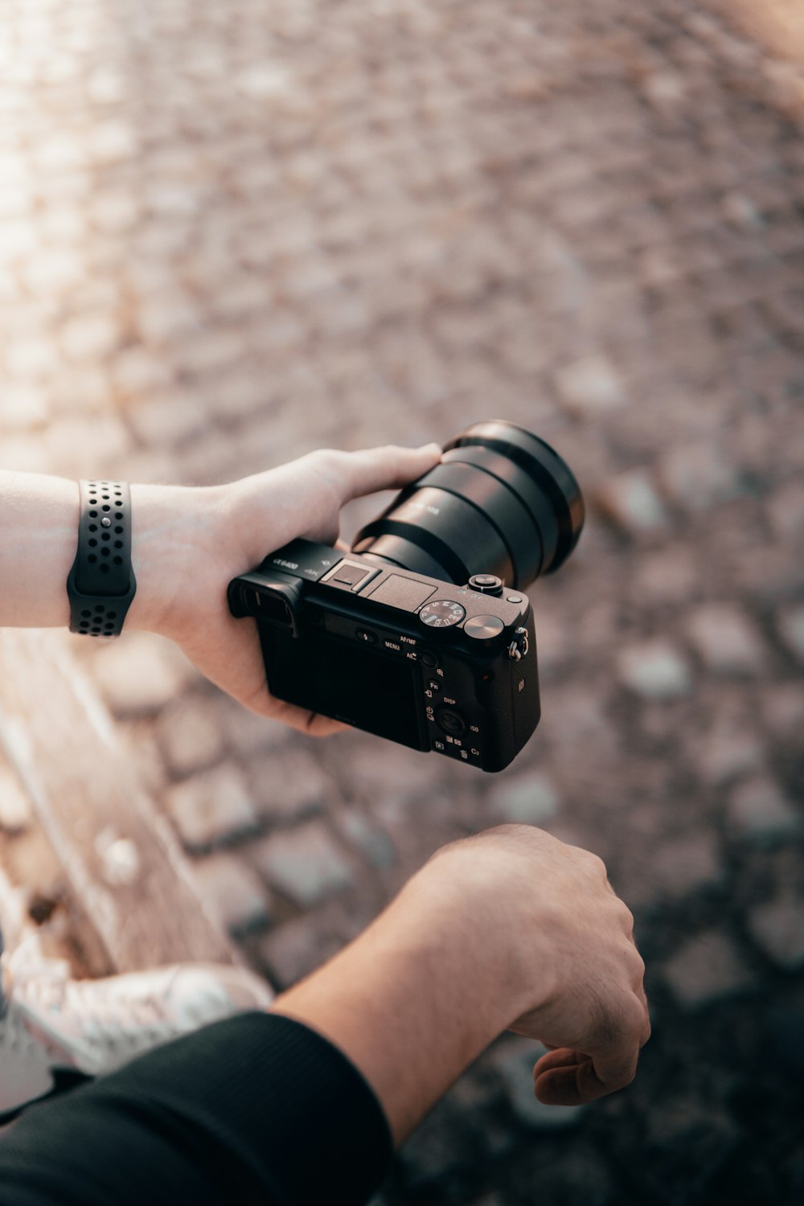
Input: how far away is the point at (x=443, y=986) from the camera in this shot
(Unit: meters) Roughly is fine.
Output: 0.47 meters
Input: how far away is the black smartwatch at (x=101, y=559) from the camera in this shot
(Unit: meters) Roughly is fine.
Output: 0.63 meters
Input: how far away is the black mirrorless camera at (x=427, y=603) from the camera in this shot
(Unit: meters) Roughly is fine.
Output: 0.59 meters
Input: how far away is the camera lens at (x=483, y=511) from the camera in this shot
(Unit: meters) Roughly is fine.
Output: 0.66 meters
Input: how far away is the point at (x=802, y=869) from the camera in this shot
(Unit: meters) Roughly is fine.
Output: 0.66 meters
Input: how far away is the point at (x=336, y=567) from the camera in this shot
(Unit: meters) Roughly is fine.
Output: 0.62 meters
